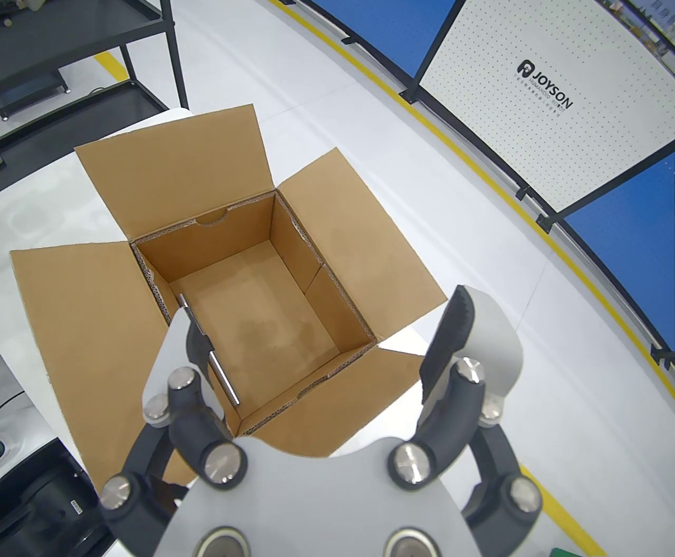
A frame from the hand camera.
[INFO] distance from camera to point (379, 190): 61.5 inches
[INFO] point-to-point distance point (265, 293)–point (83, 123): 38.0 inches
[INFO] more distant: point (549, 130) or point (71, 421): point (549, 130)
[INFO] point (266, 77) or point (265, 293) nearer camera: point (265, 293)
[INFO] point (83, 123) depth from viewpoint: 32.3 inches
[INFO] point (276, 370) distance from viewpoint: 18.7 inches
